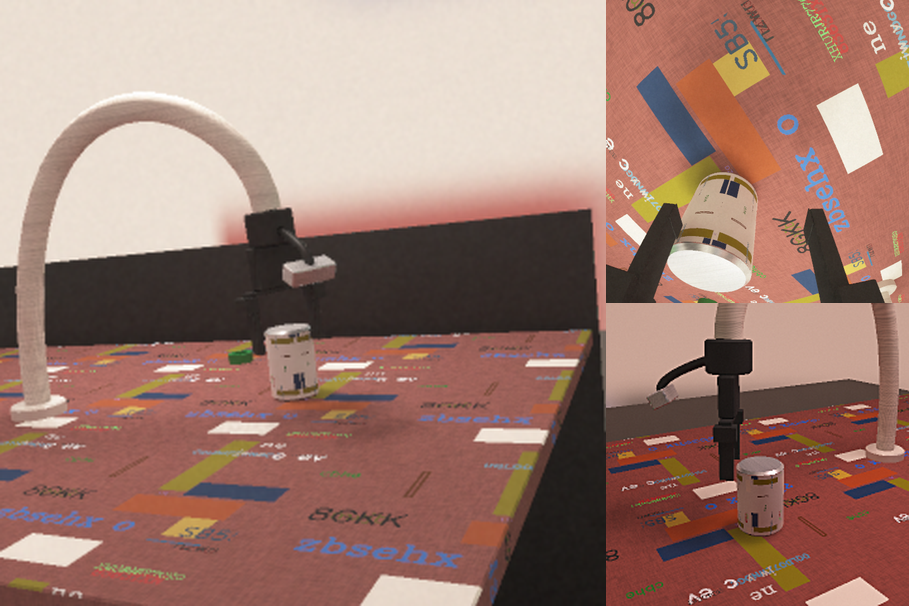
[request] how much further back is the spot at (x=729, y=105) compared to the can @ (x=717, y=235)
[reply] 5.6 cm
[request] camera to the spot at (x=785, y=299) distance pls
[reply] 35.4 cm
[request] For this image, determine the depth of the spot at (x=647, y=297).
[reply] 7.5 cm
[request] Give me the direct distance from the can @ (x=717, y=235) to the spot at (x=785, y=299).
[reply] 35.1 cm
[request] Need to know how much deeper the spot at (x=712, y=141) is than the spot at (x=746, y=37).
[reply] 4.5 cm
